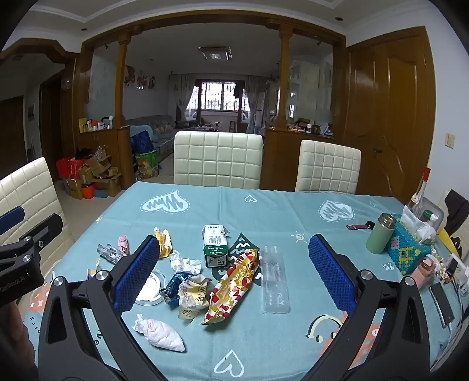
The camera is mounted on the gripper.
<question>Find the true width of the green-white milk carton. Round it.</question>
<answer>It's about 5 cm across.</answer>
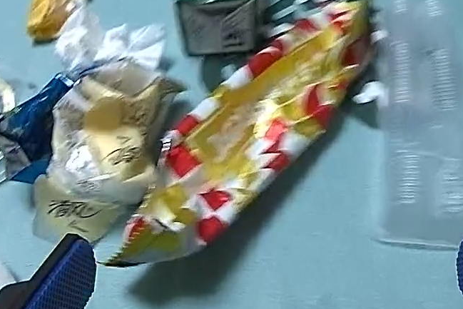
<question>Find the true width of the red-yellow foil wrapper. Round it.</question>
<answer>It's about 5 cm across.</answer>
